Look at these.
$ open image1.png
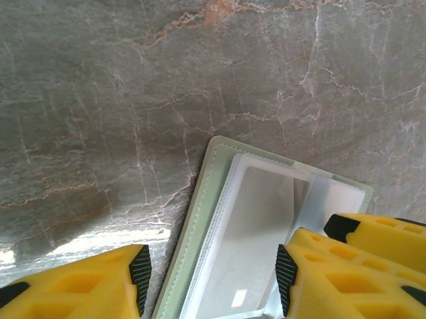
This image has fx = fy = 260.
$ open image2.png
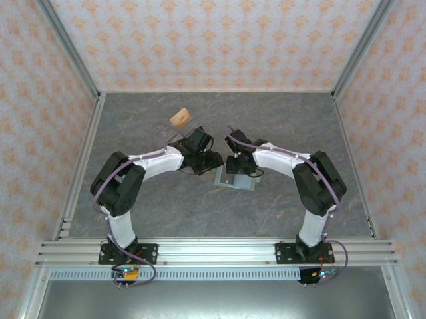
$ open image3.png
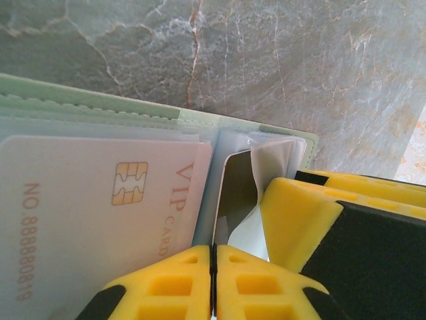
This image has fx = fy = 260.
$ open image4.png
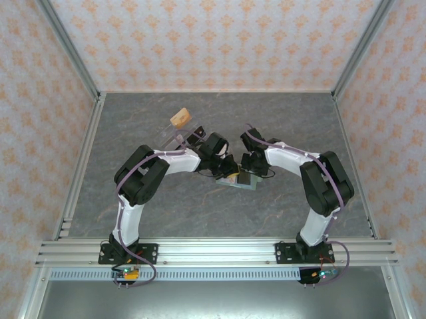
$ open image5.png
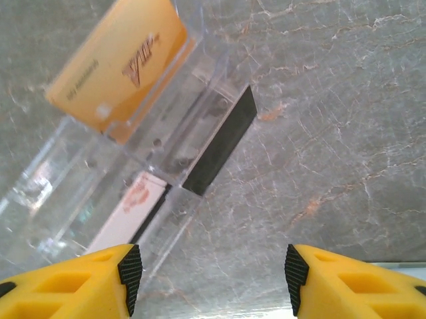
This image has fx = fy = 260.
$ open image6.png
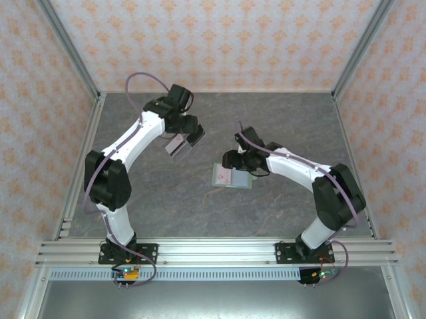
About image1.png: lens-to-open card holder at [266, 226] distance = 0.149 metres
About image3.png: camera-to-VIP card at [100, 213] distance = 0.063 metres
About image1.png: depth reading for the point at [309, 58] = 0.141 metres
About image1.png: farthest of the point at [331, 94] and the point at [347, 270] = the point at [331, 94]
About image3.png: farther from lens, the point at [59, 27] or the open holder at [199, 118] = the open holder at [199, 118]
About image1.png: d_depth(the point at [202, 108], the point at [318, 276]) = 0.049 metres
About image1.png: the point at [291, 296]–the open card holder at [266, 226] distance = 0.071 metres
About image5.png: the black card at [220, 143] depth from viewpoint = 0.209 metres
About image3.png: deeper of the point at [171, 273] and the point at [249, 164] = the point at [249, 164]
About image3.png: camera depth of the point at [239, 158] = 0.092 metres
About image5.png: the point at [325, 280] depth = 0.065 metres
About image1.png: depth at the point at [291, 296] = 0.079 metres
